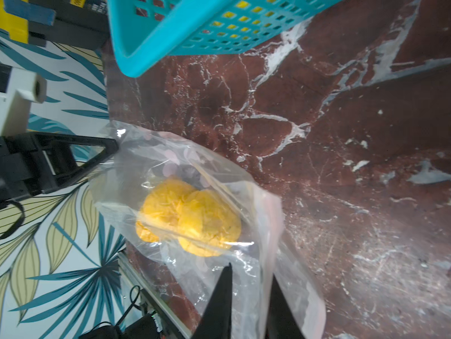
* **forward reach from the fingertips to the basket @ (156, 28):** 2.3 inches.
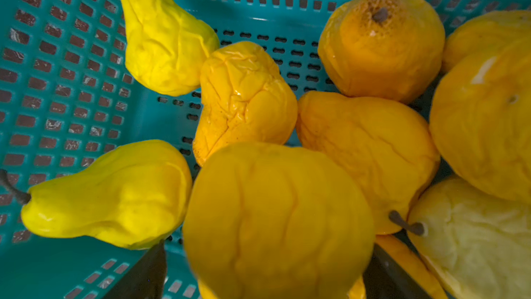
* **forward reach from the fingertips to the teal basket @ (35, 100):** 2.9 inches.
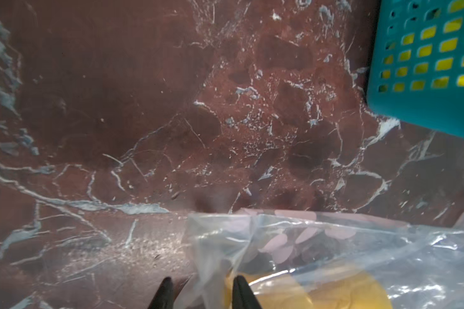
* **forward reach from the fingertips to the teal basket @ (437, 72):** 3.6 inches.
